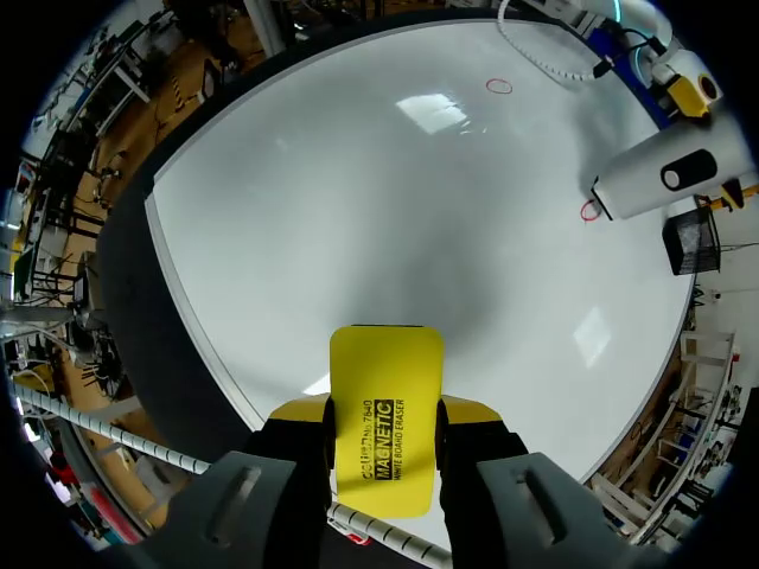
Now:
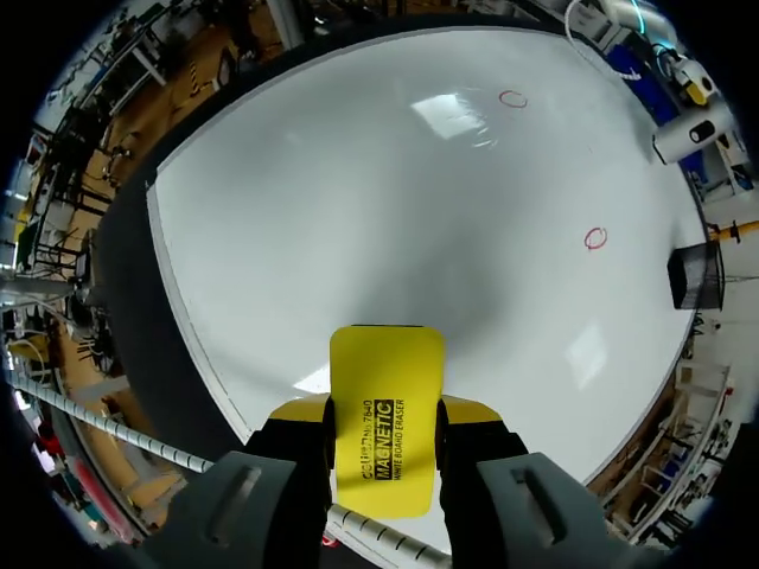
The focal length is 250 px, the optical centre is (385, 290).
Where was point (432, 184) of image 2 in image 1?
[422, 177]
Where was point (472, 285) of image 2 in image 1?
[469, 272]
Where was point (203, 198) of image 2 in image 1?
[199, 208]
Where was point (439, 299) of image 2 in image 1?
[437, 288]
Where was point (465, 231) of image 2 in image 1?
[458, 220]
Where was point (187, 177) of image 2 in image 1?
[182, 188]
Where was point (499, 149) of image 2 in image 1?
[486, 138]
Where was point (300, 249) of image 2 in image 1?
[297, 249]
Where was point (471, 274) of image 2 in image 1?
[467, 261]
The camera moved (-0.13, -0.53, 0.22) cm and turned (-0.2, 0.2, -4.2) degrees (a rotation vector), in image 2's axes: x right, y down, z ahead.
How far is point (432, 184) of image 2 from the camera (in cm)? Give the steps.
In image 1: (422, 177)
Lens distortion: too large to triangulate
Depth by eye ≈ 16.9 cm
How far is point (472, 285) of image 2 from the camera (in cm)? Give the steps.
In image 1: (469, 272)
Lens distortion: small
With the camera's turn undone = (469, 272) rotated by (0.2, -0.2, 4.2) degrees = (469, 277)
Parallax in y = 277 - 285 = -8 px, too small to triangulate
Depth by eye ≈ 16.6 cm
